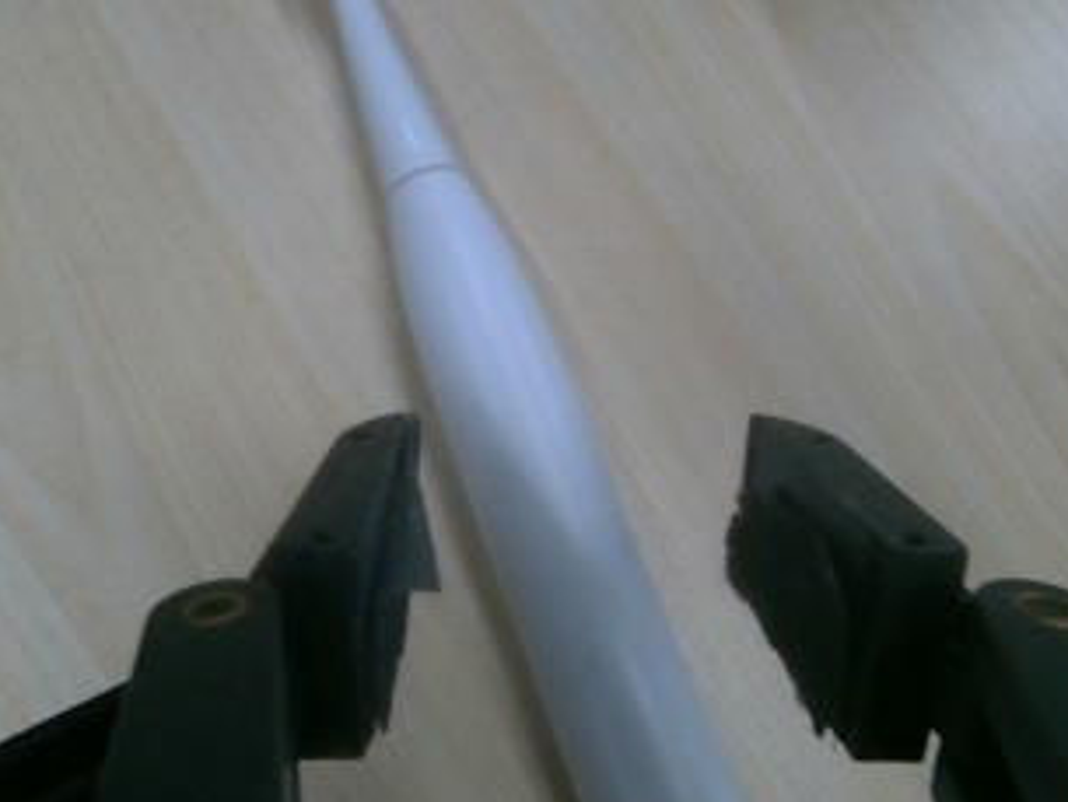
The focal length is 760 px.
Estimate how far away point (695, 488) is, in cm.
16.0
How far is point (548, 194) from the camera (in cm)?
16.8
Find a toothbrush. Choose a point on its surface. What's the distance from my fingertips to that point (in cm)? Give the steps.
Where the fingertips would meet: pixel (570, 464), depth ≈ 11.2 cm
Toothbrush: pixel (639, 744), depth ≈ 10.7 cm
Ahead = object depth − fingertip depth = 10.7 − 11.2 = -0.5 cm
Right of the fingertips ≈ 0.9 cm
Down from the fingertips ≈ 3.9 cm
Distance = √(ahead² + right² + down²) = √((-0.5)² + 0.9² + 3.9²) = 4.0 cm
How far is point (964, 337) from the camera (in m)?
0.18
